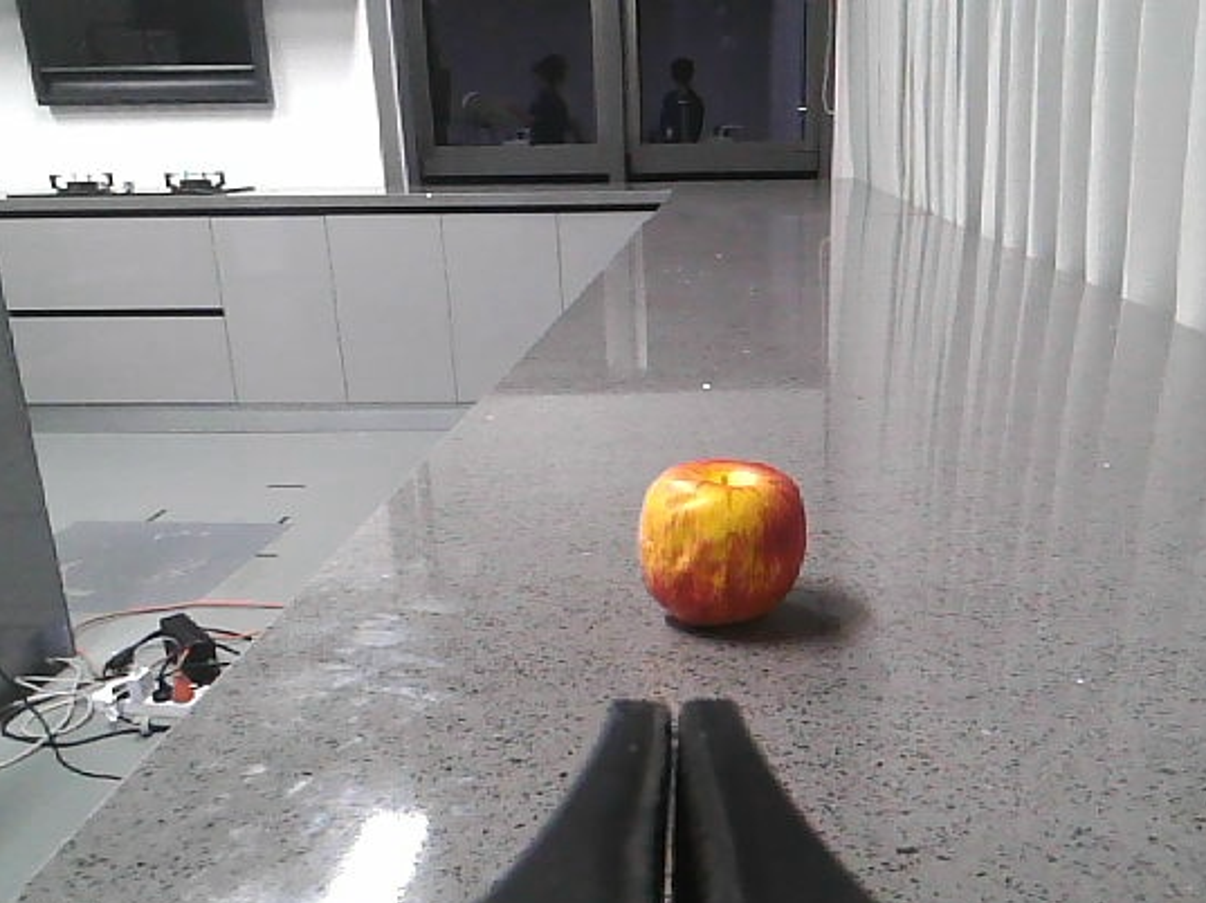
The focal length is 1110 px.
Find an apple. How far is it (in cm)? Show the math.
Pixel: (724, 542)
Endpoints: (638, 542), (807, 542)
Apparent span = 807 - 638 = 169 px
Actual span: about 6.9 cm
Distance = focal length * actual span / apparent span = 1110 * 6.9 / 169 = 45.3 cm
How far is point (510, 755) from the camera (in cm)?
37.5
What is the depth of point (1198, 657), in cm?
43.4
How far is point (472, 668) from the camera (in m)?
0.439
